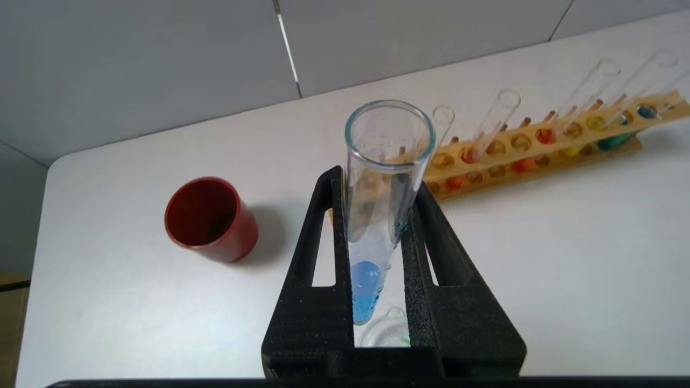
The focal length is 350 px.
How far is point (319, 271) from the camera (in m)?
0.424
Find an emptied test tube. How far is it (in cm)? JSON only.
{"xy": [506, 104], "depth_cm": 28.4}
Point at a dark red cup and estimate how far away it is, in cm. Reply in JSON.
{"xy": [209, 217], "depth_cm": 43.7}
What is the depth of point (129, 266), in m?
0.446
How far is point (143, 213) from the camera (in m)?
0.479
